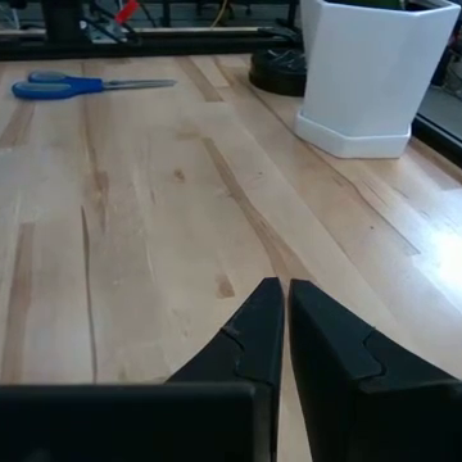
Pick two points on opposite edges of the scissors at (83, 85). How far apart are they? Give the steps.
Physical size ≈ 18.9 cm
Edge pixels: (13, 85), (172, 85)
Size in pixels = 172 - 13 = 159 px
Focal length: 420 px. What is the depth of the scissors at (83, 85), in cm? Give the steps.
Distance = focal length · physical size / size in pixels = 420 · 18.9 / 159 = 49.9 cm
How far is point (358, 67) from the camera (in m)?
0.366
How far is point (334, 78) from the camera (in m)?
0.383
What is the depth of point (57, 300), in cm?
24.7
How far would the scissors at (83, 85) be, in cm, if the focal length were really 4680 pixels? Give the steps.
Distance = focal length · physical size / size in pixels = 4680 · 18.9 / 159 = 556.3 cm
